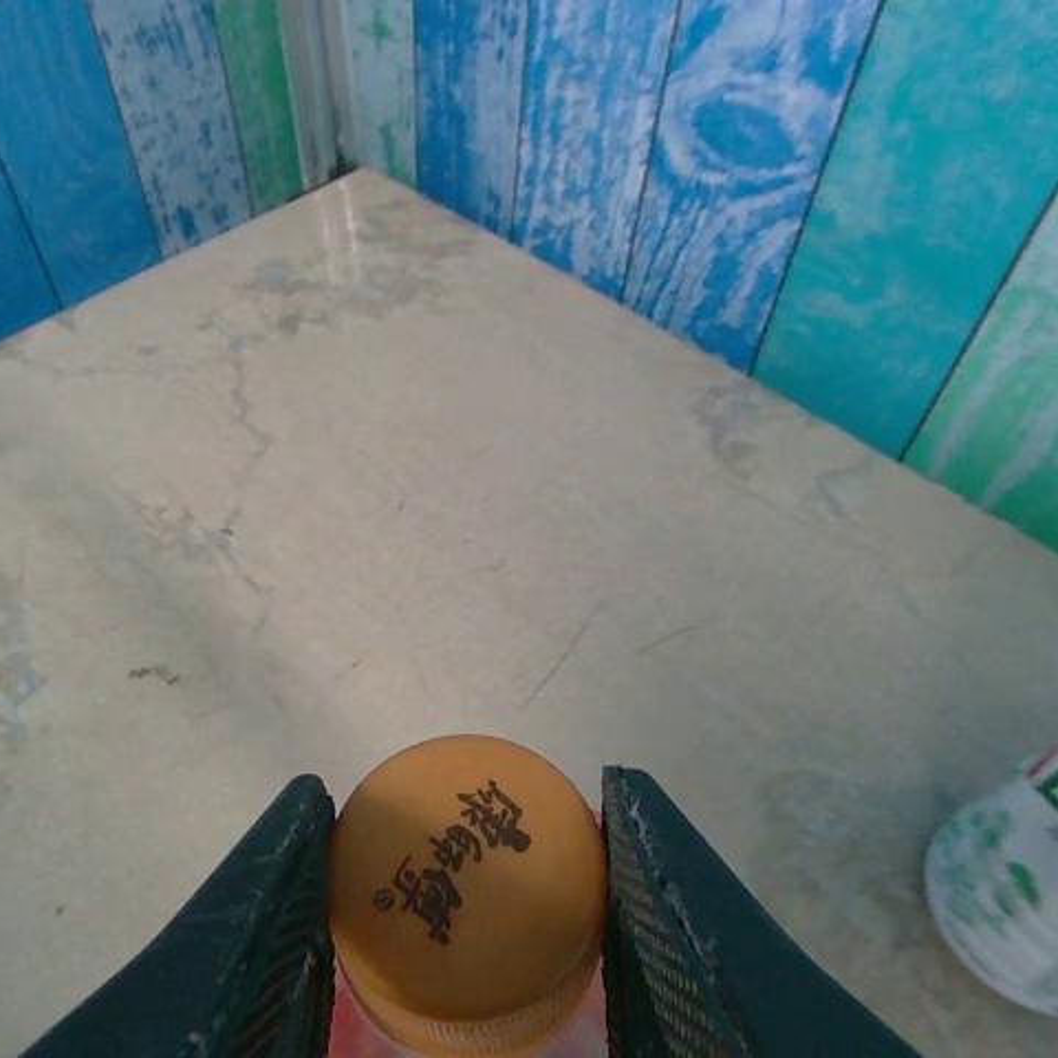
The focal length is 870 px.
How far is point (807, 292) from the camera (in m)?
0.446
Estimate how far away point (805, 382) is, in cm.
47.5
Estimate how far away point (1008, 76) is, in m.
0.334
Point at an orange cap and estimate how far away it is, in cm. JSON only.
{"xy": [466, 843], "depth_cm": 8.7}
